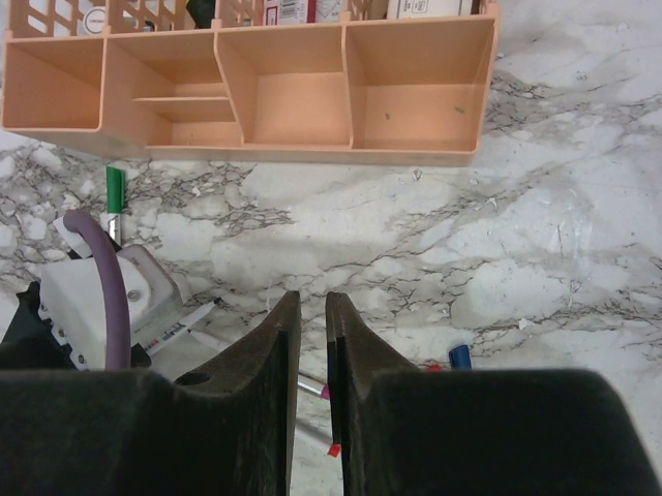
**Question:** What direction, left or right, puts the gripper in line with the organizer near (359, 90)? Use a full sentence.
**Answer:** Relative to my fingers, the organizer is on my right.

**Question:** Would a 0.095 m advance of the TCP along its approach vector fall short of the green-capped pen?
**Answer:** yes

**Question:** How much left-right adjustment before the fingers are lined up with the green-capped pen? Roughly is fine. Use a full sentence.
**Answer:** Centering the tool tip on the green-capped pen calls for a sideways translation of 0.18 m left.

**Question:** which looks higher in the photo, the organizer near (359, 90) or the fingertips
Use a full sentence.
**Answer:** The organizer near (359, 90) is higher in the photo.

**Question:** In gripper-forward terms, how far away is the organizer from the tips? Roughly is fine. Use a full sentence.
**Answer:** The organizer lies ahead of the gripper tips, along the gripper axis, by 0.18 m.

